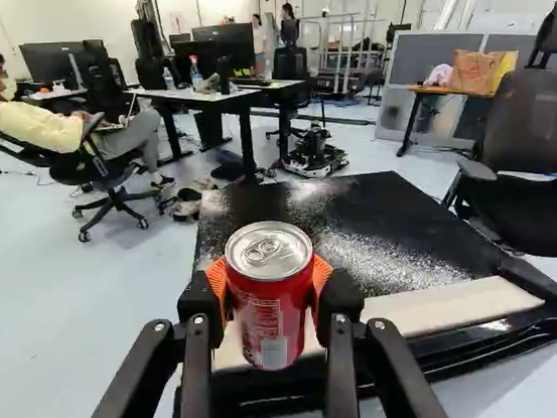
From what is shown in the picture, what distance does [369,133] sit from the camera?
373.9 centimetres

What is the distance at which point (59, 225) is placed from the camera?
1802 millimetres

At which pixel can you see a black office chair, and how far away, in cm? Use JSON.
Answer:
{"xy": [528, 155], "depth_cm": 117.4}

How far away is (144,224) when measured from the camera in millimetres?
1719

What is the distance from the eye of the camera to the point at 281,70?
2670 millimetres

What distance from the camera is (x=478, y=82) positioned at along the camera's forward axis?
90.08 inches

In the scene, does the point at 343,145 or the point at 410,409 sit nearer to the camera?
the point at 410,409

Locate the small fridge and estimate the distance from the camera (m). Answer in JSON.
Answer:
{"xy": [373, 215], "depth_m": 0.455}

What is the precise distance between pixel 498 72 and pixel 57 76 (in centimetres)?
433.8

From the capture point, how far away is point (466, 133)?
9.634 ft

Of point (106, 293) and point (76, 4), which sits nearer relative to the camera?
point (106, 293)

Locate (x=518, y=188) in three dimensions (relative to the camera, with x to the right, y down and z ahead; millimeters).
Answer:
(1204, -100, 1229)

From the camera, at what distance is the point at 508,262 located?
33.1 centimetres

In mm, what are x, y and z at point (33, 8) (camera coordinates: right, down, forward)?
(-4602, -3783, 4300)

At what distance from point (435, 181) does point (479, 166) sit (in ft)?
4.537

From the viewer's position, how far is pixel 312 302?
16.2cm

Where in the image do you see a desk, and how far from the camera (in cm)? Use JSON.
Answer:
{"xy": [200, 98], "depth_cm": 176.4}

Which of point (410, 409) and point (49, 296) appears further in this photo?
point (49, 296)

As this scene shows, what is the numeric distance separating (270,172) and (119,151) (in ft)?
4.503

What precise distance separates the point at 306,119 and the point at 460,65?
2.304 meters
